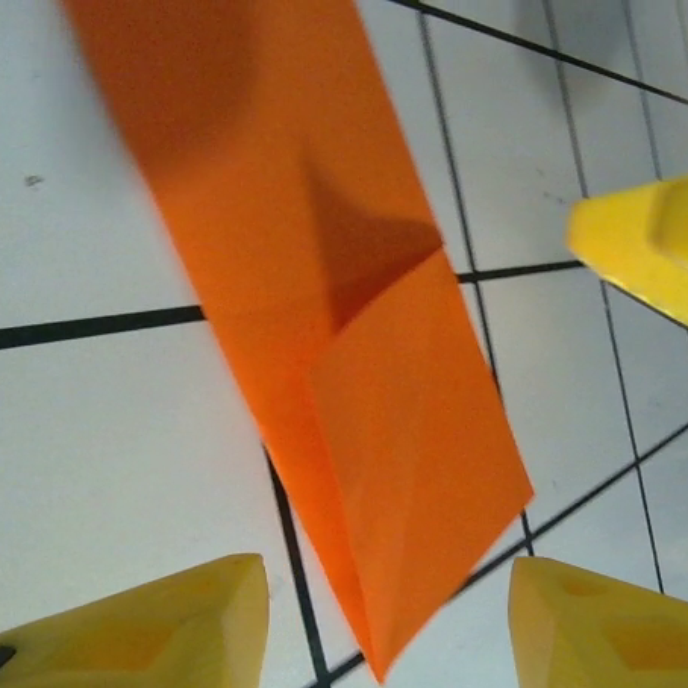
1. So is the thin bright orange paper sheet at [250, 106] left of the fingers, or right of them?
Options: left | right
left
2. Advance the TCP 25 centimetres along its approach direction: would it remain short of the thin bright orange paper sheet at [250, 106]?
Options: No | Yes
No
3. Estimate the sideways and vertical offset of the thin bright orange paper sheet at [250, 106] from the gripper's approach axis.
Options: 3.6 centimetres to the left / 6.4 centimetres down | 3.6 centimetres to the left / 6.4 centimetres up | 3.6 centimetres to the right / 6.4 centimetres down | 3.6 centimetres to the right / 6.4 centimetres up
3.6 centimetres to the left / 6.4 centimetres up
